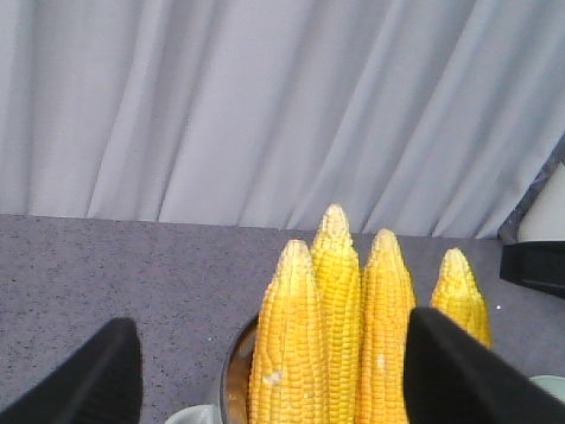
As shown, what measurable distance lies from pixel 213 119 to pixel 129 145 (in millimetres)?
97

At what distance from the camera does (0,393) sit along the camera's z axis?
0.450 meters

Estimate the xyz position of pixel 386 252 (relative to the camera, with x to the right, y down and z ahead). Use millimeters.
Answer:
(77, 30, 440)

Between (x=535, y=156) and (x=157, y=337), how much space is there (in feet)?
2.138

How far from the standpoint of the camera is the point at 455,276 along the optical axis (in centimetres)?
42.6

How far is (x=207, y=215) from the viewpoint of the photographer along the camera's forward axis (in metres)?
0.741

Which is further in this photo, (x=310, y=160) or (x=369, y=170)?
(x=369, y=170)

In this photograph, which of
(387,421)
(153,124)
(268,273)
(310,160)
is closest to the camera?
(387,421)

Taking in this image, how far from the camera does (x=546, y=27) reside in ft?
2.550

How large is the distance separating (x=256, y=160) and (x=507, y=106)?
1.217ft

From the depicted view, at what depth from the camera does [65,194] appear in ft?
2.174

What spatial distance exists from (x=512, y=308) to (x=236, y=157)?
43.0cm

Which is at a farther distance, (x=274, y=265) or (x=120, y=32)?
(x=274, y=265)

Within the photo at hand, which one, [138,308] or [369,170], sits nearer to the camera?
[138,308]

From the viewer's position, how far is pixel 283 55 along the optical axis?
648mm

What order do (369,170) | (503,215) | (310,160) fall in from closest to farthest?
(310,160) → (369,170) → (503,215)

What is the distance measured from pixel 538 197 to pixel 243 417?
2.425 feet

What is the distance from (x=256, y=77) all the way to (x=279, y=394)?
401 mm

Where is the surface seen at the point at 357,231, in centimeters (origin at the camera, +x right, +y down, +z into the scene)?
(11.1, 2.8, 86.7)

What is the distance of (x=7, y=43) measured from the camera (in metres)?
0.531

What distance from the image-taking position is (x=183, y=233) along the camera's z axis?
71.7 centimetres

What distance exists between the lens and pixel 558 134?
35.04 inches

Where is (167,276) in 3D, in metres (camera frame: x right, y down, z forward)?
(-0.124, 0.070, 0.636)
